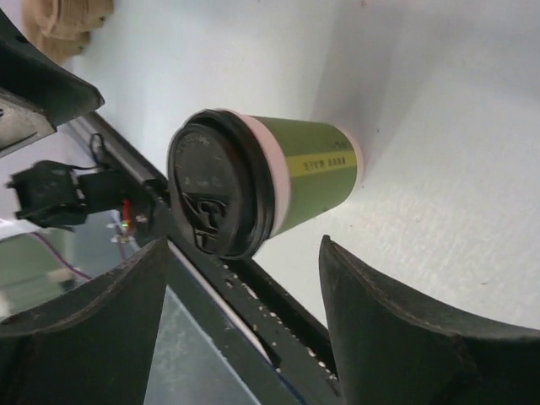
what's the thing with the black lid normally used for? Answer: it's normally used for holding a drink like coffee or tea.
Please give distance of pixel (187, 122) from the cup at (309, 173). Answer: ~7.7 cm
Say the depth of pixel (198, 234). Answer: Maybe 22.1 cm.
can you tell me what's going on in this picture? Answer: a green and pale pink cup with a black lid lies on its side on a white surface, with dark gripper fingers at the bottom of the frame and some blurry equipment off to the left.
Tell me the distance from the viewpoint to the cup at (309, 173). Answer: 21.3 cm from the camera.
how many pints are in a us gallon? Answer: 8 pints
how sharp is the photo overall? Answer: a bit soft and blurry
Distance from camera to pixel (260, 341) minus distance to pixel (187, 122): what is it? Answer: Pixel (260, 341) is farther by 18.5 cm.
